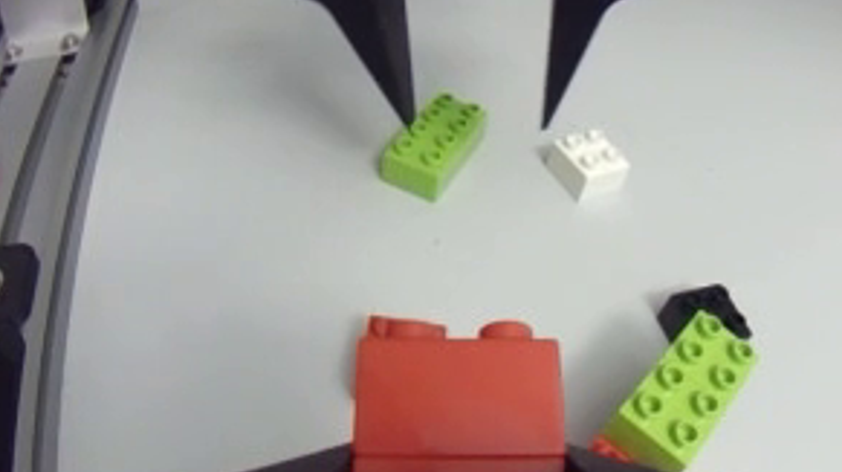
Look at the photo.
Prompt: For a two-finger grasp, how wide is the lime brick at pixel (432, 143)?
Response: 37 mm

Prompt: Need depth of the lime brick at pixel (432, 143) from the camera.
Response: 329 mm

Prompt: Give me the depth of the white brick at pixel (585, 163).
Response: 335 mm

